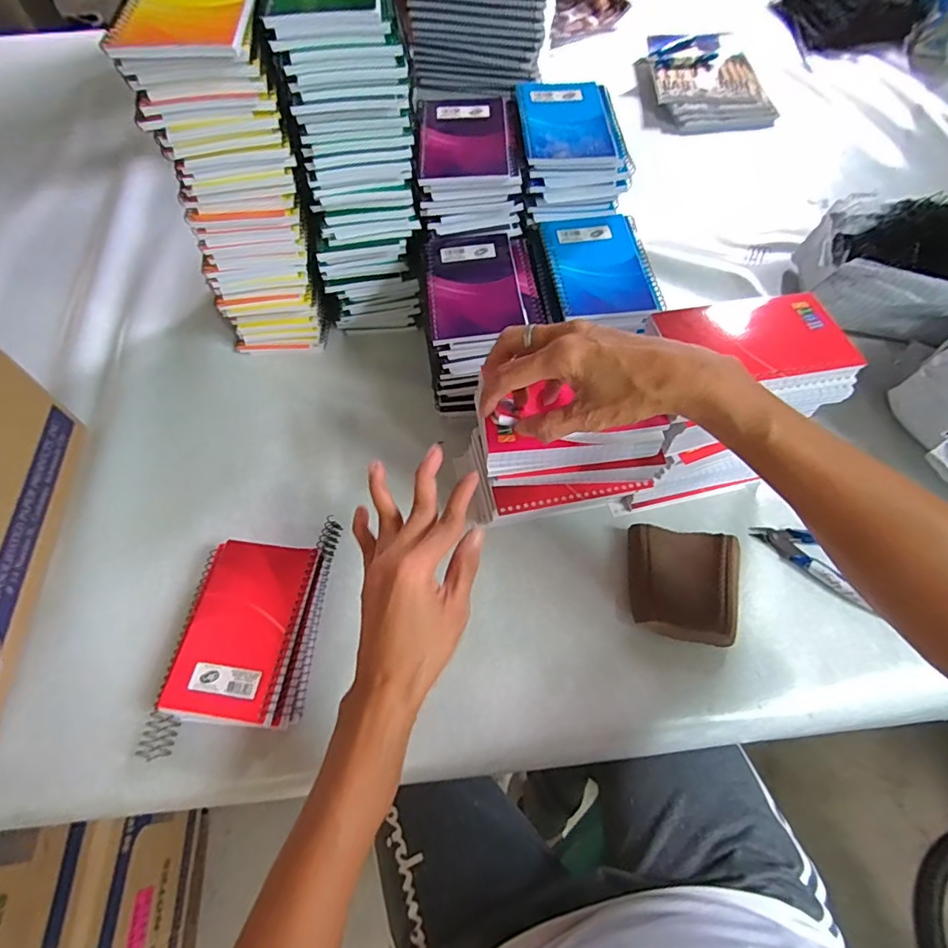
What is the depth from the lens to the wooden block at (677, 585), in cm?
42.0
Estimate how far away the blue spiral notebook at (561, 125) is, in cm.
48.0
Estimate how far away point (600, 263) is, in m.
0.461
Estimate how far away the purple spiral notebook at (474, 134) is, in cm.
47.4
